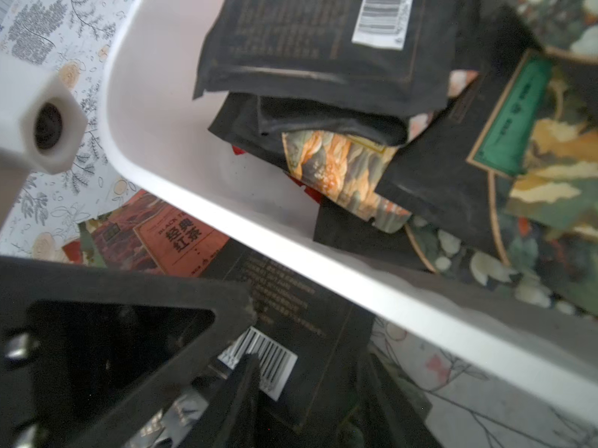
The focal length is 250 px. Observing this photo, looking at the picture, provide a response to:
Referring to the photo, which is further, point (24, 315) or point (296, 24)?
point (296, 24)

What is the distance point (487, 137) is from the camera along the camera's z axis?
0.245 feet

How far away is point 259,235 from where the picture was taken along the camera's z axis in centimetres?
6.6

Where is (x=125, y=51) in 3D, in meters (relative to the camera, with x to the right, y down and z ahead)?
(-0.075, -0.069, 0.111)

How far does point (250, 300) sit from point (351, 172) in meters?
0.056

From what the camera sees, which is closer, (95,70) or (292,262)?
(292,262)

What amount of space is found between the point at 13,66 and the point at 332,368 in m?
0.152

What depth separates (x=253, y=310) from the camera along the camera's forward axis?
0.299 ft

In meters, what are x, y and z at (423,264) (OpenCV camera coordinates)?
(0.043, 0.013, 0.085)

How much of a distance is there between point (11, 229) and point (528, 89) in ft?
1.191

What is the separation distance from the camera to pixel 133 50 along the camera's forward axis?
114 millimetres

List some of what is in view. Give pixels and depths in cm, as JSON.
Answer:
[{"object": "tea bags", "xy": [325, 51], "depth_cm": 8.1}]

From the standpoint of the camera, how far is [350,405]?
9.1 cm

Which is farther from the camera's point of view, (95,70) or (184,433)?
(95,70)

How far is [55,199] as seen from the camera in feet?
0.719

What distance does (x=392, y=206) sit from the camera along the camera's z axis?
0.082 m

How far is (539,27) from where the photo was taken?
6.6cm

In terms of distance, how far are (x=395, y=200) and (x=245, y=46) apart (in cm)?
7.3
